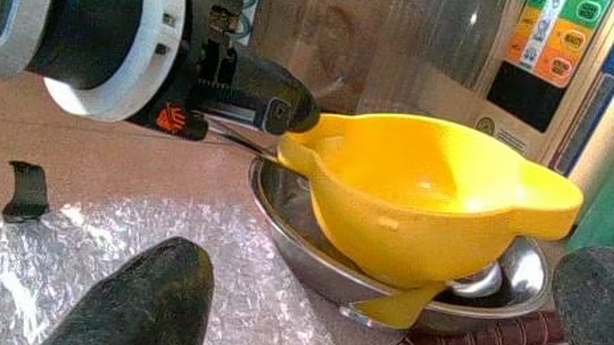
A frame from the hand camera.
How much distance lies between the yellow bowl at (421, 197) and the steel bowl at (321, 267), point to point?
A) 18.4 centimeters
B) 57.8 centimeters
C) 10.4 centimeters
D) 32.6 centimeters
C)
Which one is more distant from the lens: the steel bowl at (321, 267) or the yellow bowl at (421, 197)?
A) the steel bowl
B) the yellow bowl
B)
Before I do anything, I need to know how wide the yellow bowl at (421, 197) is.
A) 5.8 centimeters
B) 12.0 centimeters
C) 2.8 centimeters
B)
